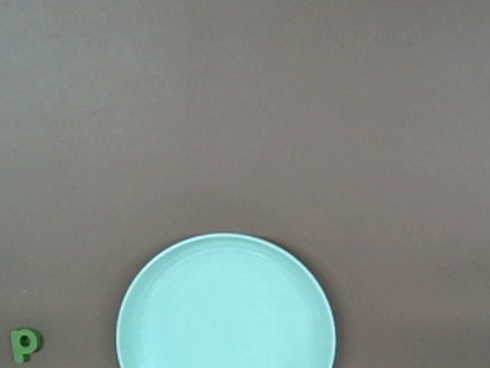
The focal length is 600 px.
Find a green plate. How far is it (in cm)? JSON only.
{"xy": [225, 337], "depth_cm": 56.3}
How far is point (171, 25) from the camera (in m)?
0.532
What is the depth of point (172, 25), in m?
0.532
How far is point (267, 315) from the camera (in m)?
0.559
